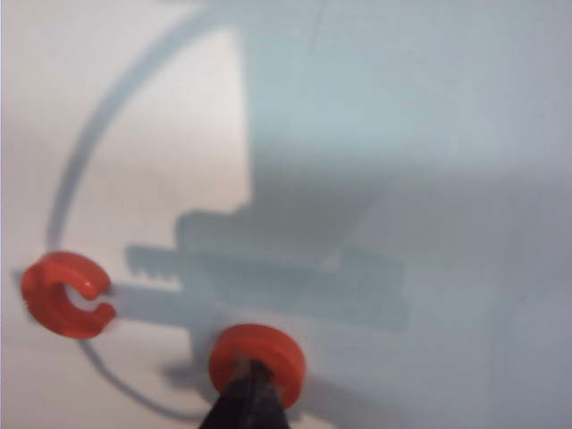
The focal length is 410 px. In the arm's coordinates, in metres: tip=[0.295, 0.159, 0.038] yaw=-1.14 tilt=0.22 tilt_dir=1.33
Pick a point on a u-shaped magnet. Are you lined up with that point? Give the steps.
U-shaped magnet: at (60, 268)
Where the gripper would land: (260, 351)
Gap right in the image ≈ -0.048 m
Gap up in the image ≈ 0.021 m
Image right, in the arm's axes = (cos(yaw), sin(yaw)) = (cos(-1.14), sin(-1.14)) = (0.418, -0.909)
Image up, in the arm's axes = (-sin(yaw), cos(yaw)) = (0.909, 0.418)
Move = gap right × image right + gap up × image up = -0.048 × (0.418, -0.909) + 0.021 × (0.909, 0.418) = (-0.001, 0.052) m
Goal = tip + move = (0.295, 0.159) + (-0.001, 0.052) = (0.294, 0.211) m
Length of the move = √((-0.001)² + 0.052²) = 0.052 m
Lined up (within 0.02 m)? 0.052 ≥ 0.02, so no
